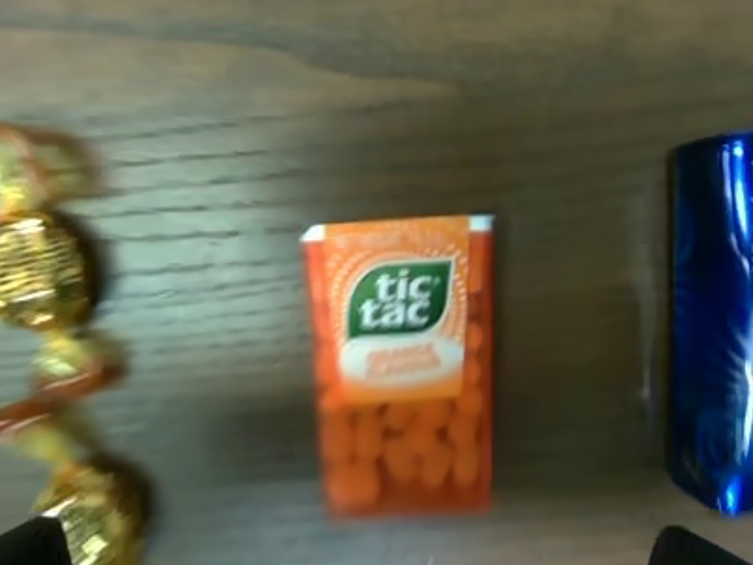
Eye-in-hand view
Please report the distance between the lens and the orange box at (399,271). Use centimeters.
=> The orange box at (399,271) appears at a camera distance of 12.1 centimeters.
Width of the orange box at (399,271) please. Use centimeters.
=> From the image, the width of the orange box at (399,271) is estimated at 3.6 centimeters.
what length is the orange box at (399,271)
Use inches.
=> Measured along its longest side, the orange box at (399,271) is about 2.4 inches.
